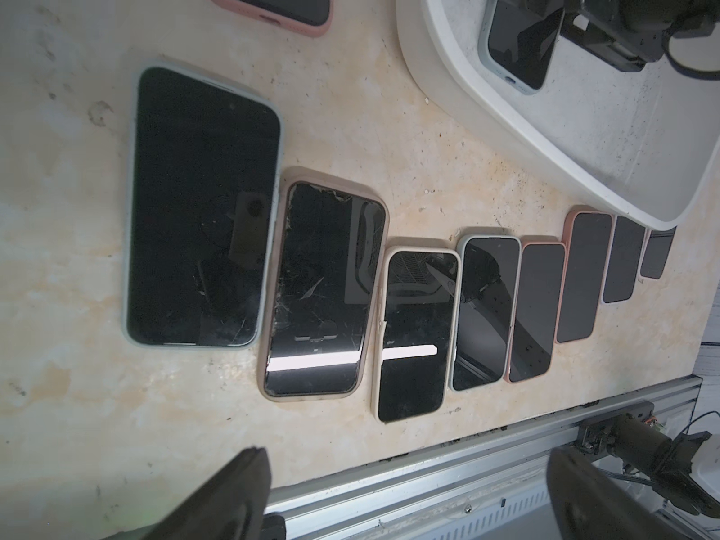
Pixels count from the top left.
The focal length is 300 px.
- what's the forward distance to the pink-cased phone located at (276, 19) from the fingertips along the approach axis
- 16.6 centimeters or so.
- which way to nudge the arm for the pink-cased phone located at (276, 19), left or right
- Going by the photo, left.
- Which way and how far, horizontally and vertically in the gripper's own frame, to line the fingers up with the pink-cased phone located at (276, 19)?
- The gripper should go 7.2 centimeters to the left and 13.9 centimeters up.
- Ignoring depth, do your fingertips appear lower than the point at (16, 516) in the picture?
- No.
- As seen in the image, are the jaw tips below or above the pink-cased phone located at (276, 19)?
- The jaw tips appear below the pink-cased phone located at (276, 19) in the image.
